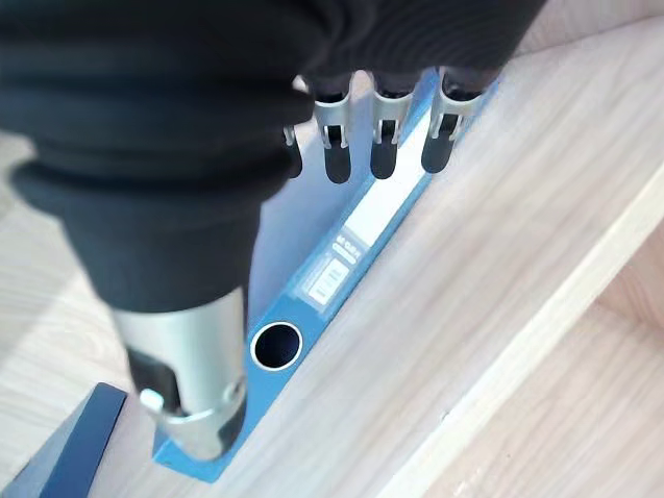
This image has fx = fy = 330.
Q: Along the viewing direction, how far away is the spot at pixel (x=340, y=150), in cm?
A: 17.0 centimetres
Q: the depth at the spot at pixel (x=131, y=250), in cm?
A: 5.4 centimetres
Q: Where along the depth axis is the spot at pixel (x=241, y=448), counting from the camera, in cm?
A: 17.6 centimetres
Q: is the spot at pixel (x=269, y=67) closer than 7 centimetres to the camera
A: yes
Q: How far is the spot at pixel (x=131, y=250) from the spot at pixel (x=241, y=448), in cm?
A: 16.5 centimetres
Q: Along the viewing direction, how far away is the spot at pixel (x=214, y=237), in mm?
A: 59 millimetres
